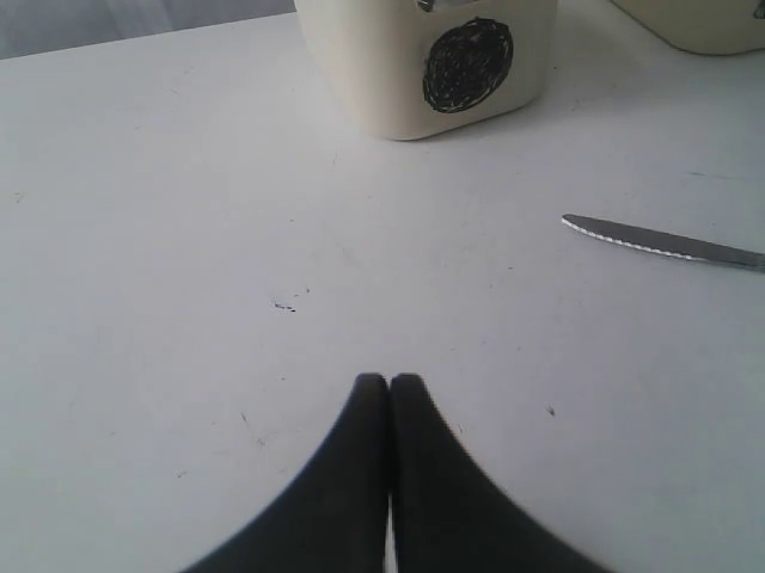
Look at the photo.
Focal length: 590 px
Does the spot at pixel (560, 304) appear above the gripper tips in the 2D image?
Yes.
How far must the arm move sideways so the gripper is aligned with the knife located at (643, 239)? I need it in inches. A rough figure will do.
Something like 6in to the right.
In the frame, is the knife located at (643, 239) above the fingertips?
Yes.
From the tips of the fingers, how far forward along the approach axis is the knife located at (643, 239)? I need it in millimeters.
Approximately 205mm.
